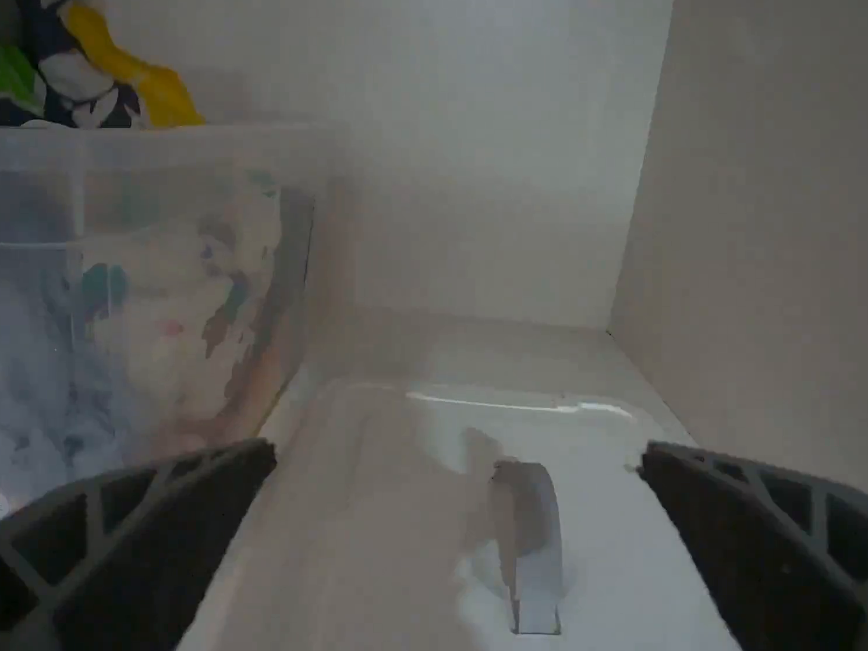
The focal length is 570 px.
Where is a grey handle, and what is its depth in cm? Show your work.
Location: (535, 507)
Opposite edges: (520, 461), (545, 634)
Span in the image = √((545 - 520)² + (634 - 461)²) = 175 px
True span ≈ 9.5 cm
Distance from the camera = focal length × true span / span in the image = 570 × 9.5 / 175 = 30.9 cm
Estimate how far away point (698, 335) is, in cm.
52.8
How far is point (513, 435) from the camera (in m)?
0.457
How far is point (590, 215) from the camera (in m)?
0.711
